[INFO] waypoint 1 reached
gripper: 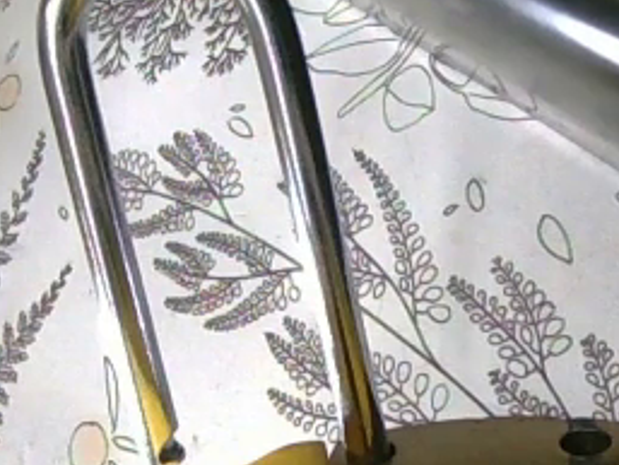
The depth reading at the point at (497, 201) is 12.0 centimetres.
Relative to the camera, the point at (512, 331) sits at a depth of 11.5 centimetres.
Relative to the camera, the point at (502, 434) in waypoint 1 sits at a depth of 9.9 centimetres.
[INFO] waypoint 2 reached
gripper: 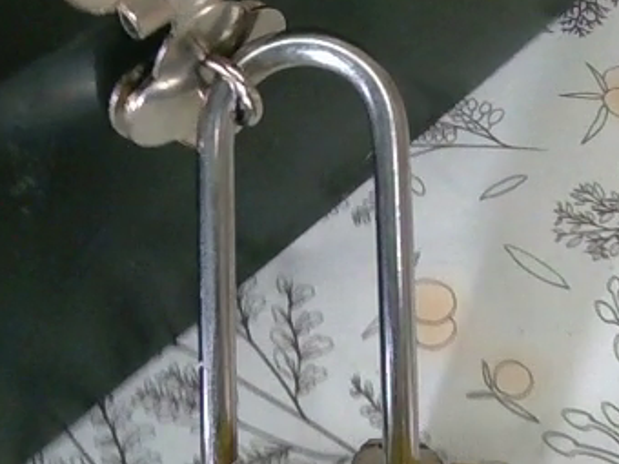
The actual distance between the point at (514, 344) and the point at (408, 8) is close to 6.1 centimetres.
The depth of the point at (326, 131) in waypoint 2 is 12.1 centimetres.
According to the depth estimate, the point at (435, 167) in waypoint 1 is 12.7 centimetres from the camera.
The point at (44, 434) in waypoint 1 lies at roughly 16.2 centimetres from the camera.
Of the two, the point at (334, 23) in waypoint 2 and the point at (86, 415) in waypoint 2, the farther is the point at (86, 415) in waypoint 2.
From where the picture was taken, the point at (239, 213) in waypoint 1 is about 14.7 centimetres away.
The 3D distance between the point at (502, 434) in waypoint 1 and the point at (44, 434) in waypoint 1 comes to 8.8 centimetres.
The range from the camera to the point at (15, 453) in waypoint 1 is 16.5 centimetres.
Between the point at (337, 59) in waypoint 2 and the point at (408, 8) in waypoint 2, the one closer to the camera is the point at (337, 59) in waypoint 2.
